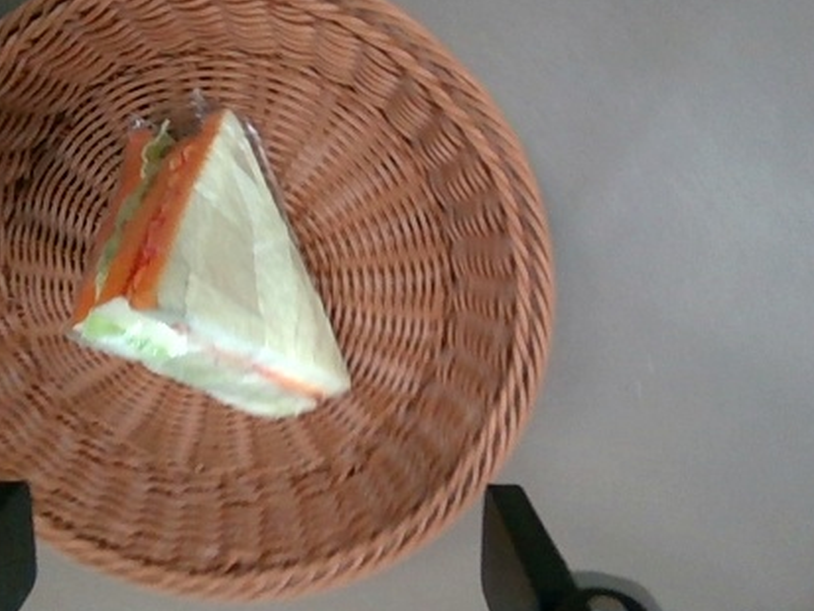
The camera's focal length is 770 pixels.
Prompt: Is the round reddish-brown basket seen at 172,491 closer to the right or left edge of the photo?
A) right B) left
Response: B

Prompt: Suppose the sandwich gets flicked horizontally so it crosses the whole picture before leaving. Does it go left or right?
A) right B) left
Response: A

Prompt: Suppose a fan blew on the sandwich from the side that faces the centre of the picture. Which way would it get pushed, left or right?
A) left B) right
Response: A

